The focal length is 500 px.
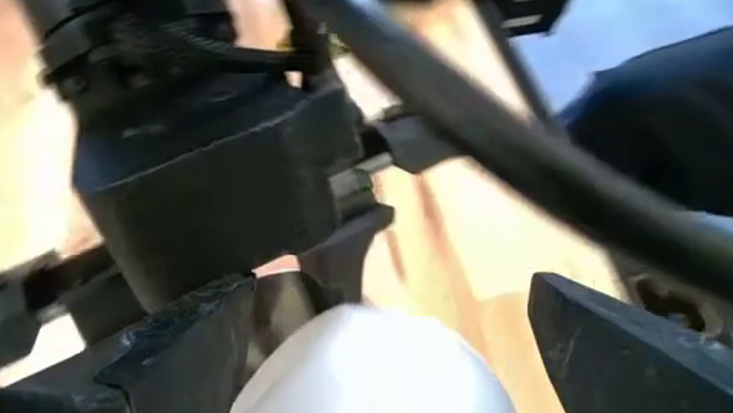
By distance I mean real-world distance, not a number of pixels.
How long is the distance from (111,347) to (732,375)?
0.08 meters

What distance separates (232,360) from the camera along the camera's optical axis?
92mm

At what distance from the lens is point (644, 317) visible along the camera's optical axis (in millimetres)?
80

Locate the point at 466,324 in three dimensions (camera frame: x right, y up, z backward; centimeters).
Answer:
(5.9, -7.0, -30.1)

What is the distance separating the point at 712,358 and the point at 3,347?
16.8cm

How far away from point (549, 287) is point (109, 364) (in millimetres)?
77

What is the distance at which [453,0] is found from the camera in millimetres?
421

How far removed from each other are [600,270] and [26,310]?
0.31 meters

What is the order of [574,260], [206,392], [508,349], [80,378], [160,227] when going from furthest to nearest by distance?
[574,260] → [508,349] → [160,227] → [206,392] → [80,378]

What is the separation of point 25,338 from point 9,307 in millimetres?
11

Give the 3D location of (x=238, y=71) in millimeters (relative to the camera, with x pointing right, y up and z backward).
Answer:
(-32, 34, -121)

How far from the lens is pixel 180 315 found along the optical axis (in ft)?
0.26

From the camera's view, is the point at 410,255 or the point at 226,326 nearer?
the point at 226,326

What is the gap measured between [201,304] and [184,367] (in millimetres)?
14

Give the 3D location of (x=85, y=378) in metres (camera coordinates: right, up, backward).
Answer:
(-0.034, -0.021, -0.058)

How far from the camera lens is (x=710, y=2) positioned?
4.368 feet

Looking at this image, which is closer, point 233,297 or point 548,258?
point 233,297

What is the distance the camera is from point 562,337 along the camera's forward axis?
0.09 meters

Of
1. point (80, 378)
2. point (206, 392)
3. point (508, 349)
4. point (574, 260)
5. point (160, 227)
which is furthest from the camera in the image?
point (574, 260)

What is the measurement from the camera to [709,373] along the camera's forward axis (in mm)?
64

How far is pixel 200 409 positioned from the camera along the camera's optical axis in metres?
0.08

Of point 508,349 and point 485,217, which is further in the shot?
point 485,217

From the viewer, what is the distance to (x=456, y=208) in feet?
1.11
